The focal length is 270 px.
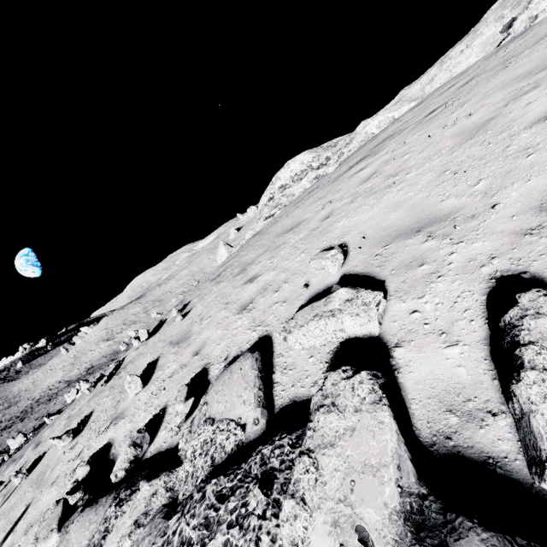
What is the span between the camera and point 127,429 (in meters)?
5.28

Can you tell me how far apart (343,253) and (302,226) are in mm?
2719

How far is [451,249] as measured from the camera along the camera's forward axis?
10.3 feet

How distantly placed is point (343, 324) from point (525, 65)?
6627mm

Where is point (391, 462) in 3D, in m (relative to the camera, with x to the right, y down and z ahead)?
(0.75, 1.21, 1.74)

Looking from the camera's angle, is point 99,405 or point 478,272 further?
point 99,405

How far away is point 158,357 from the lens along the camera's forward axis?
7.04 metres

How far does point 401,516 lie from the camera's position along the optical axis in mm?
1573

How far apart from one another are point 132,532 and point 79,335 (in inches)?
3479

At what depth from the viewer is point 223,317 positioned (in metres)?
6.16

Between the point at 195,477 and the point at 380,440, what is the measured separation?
207 cm

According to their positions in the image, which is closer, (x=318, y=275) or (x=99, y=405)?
(x=318, y=275)

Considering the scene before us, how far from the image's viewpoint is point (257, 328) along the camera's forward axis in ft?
15.8

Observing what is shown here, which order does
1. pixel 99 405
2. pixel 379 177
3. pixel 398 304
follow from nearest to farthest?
pixel 398 304, pixel 379 177, pixel 99 405

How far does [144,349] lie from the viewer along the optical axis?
348 inches

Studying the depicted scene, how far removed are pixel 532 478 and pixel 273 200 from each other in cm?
1419

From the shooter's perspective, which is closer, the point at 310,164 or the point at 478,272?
the point at 478,272

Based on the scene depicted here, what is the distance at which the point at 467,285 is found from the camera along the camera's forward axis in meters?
2.69

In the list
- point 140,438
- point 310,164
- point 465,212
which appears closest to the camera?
point 465,212

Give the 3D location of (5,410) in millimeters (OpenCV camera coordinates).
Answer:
(-57526, 29451, 58719)

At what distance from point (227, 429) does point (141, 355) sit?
6.50 m

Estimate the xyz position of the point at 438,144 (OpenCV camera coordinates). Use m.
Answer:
(3.25, -2.55, 5.39)

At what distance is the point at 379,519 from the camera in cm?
155
